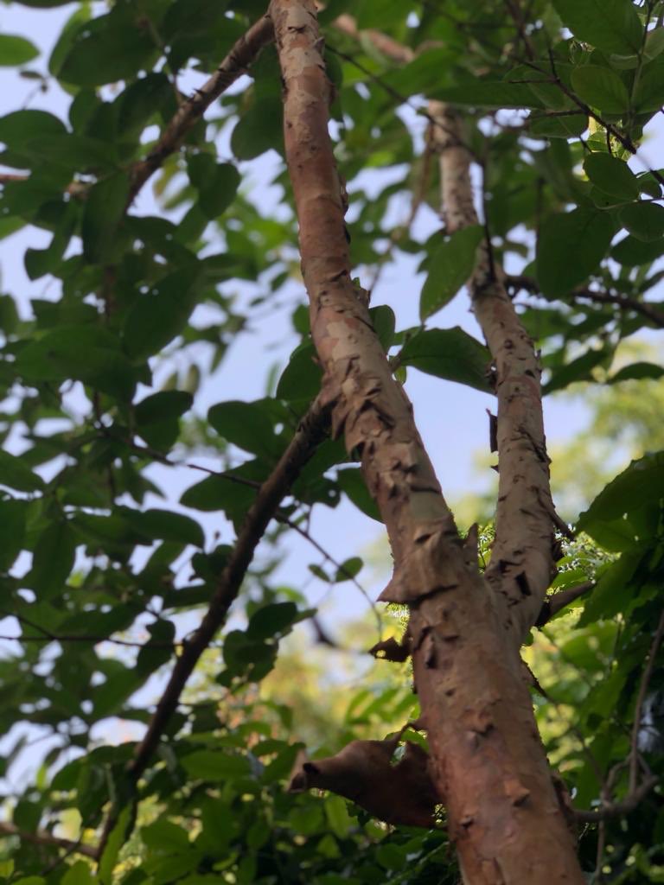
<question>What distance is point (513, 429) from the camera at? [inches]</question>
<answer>Roughly 36in.</answer>
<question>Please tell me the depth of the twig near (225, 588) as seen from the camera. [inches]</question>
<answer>Roughly 46in.</answer>
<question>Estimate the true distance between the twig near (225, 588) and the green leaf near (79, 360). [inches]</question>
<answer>Roughly 9in.</answer>
